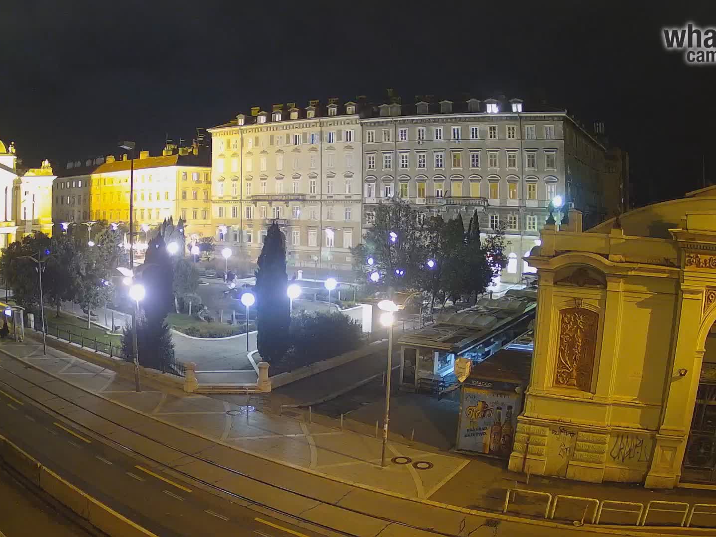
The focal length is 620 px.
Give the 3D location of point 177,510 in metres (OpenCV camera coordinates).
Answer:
(-4.51, 6.05, 15.24)

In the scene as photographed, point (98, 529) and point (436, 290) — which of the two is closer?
point (98, 529)

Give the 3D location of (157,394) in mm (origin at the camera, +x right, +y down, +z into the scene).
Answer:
(-8295, 5189, 25179)

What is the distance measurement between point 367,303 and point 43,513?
31754 mm

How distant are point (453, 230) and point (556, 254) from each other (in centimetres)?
2794

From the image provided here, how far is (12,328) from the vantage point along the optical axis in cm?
3636

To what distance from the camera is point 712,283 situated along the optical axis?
16939 mm

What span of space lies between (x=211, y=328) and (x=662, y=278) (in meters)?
27.4

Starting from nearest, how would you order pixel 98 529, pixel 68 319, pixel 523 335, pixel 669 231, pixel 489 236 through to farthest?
1. pixel 98 529
2. pixel 669 231
3. pixel 523 335
4. pixel 68 319
5. pixel 489 236

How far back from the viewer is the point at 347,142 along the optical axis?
220ft

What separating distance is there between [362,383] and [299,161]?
4589 cm

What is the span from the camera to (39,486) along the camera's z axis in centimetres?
1583

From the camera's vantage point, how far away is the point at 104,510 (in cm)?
1350

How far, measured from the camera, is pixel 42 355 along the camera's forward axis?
3157 cm

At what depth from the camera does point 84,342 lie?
35181 mm

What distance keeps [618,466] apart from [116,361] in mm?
21641

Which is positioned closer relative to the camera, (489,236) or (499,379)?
(499,379)

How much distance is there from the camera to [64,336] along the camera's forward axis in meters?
37.0

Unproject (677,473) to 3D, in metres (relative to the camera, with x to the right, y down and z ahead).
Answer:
(8.74, 5.60, 17.59)

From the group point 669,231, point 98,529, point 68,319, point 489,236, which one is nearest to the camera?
point 98,529

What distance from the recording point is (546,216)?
58.0 meters

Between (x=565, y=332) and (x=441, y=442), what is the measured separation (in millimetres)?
5758
